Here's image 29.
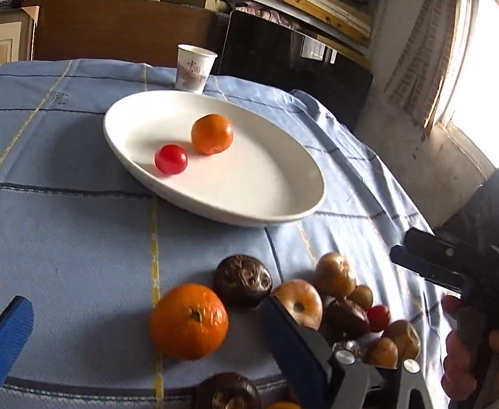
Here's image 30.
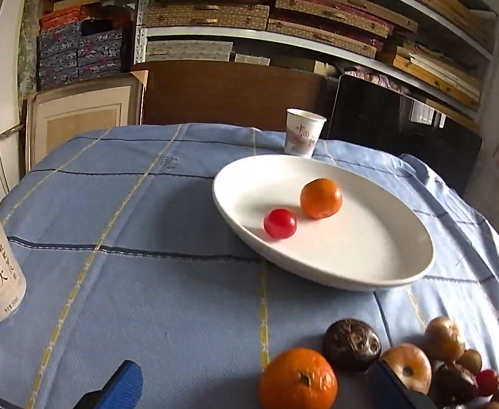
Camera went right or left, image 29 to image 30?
Left

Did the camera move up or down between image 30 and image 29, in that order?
Down

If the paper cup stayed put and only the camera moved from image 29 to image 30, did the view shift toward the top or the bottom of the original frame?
The top

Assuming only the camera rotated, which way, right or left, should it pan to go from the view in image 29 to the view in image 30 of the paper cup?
Left

